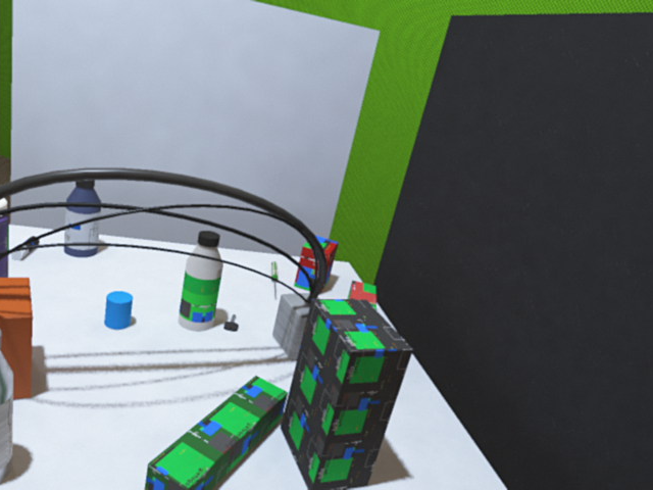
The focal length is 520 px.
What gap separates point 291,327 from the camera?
728mm

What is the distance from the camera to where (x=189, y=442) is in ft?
1.613

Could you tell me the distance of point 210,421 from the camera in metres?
0.526

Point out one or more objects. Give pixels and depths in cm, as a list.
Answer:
- box (343, 392): 47.8 cm
- bottle (79, 214): 83.5 cm

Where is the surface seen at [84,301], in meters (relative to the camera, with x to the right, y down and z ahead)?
(-0.357, 0.084, 0.741)

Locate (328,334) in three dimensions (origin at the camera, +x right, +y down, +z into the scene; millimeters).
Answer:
(1, 86, 502)

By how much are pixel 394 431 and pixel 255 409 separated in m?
0.187

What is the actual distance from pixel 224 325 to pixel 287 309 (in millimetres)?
104

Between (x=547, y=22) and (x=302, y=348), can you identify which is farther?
(x=547, y=22)

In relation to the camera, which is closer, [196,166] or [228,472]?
[228,472]

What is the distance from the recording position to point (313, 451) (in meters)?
0.516

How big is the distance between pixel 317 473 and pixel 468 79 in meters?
0.695

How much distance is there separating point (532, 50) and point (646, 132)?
0.250 meters

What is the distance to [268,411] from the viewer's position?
0.565m

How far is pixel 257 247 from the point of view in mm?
1273

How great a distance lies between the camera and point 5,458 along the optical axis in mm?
439

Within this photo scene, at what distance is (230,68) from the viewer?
1.094 m
